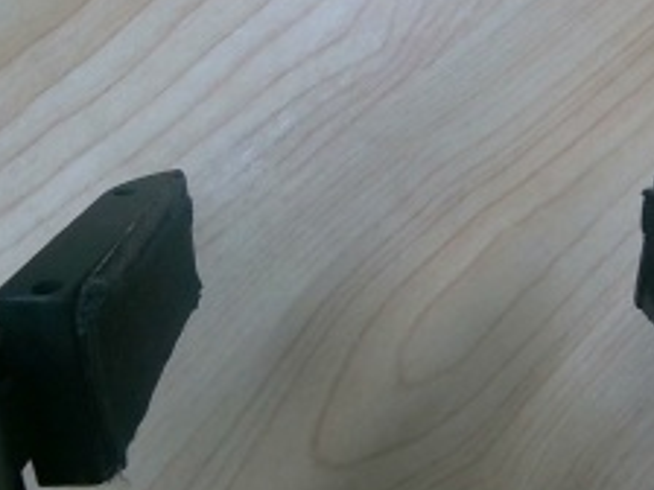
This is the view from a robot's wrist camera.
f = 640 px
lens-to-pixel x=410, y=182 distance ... 13.3 cm
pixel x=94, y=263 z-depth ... 7.7 cm
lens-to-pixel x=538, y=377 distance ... 12.2 cm
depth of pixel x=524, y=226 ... 12.9 cm
